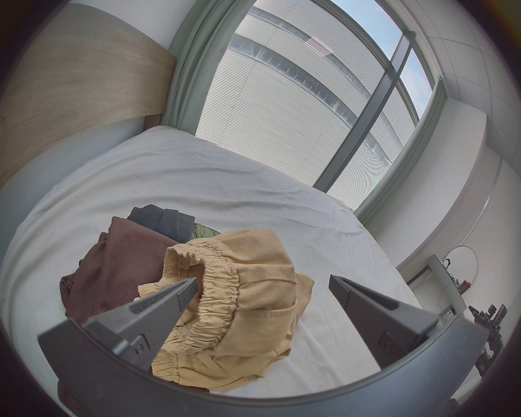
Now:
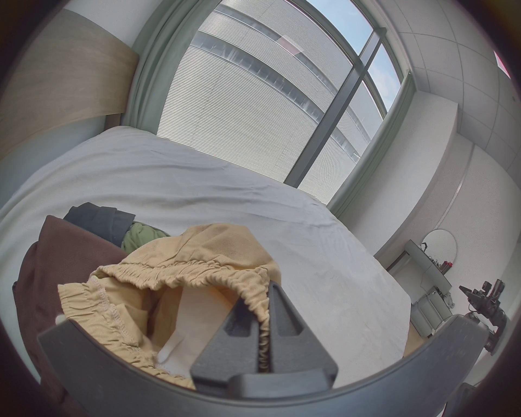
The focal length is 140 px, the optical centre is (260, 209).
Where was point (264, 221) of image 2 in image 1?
[299, 226]
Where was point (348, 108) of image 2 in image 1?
[381, 113]
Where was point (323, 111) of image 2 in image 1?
[356, 114]
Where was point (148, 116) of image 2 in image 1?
[187, 117]
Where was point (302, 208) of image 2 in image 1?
[331, 214]
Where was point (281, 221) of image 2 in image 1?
[313, 227]
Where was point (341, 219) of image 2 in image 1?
[368, 228]
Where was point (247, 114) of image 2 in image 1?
[282, 117]
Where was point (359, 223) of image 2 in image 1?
[384, 232]
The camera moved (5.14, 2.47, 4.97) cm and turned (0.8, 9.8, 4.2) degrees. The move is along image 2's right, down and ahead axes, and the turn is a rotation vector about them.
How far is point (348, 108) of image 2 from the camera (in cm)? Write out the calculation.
Match in image 1: (381, 113)
Lens distortion: too large to triangulate
Estimated depth ≈ 115.5 cm
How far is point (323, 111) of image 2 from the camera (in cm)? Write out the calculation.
Match in image 1: (356, 114)
Lens distortion: too large to triangulate
Estimated depth ≈ 120.1 cm
